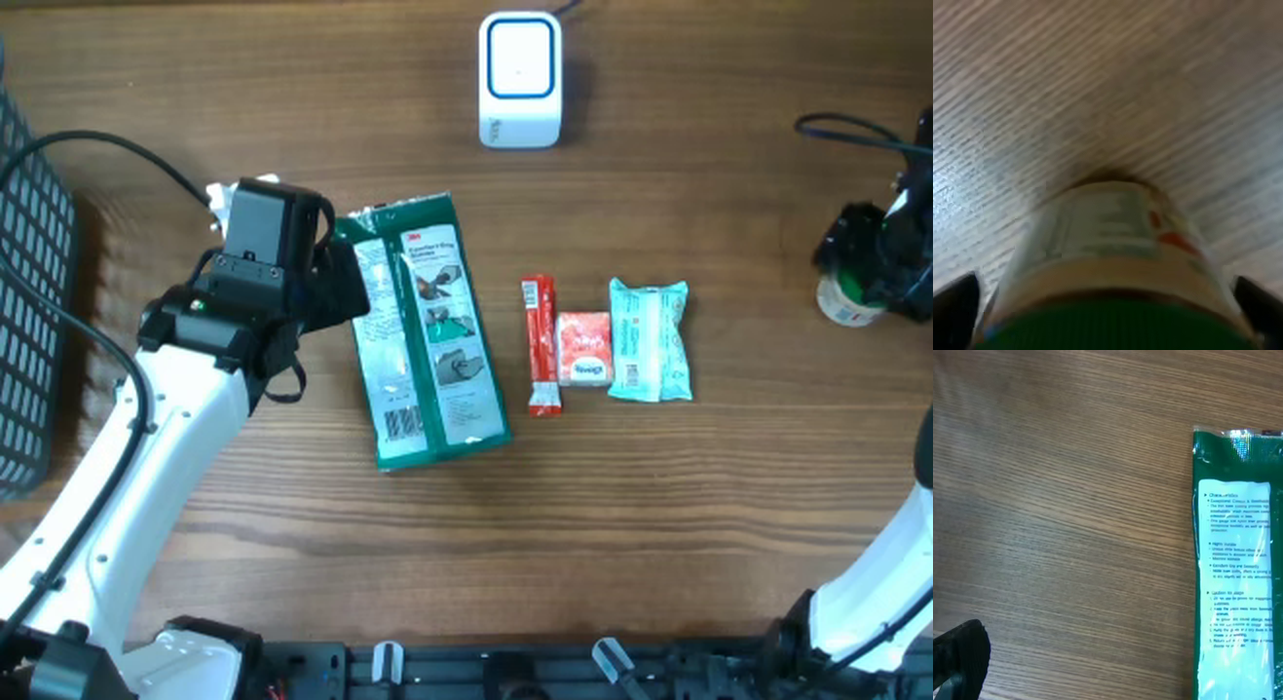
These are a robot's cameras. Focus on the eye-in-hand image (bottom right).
Is the target, the package at <1280, 564>, left or right of where the fingers are? -> Right.
gripper pushed 11 inches where it points... still short of the package at <1280, 564>? Return a boolean. -> False
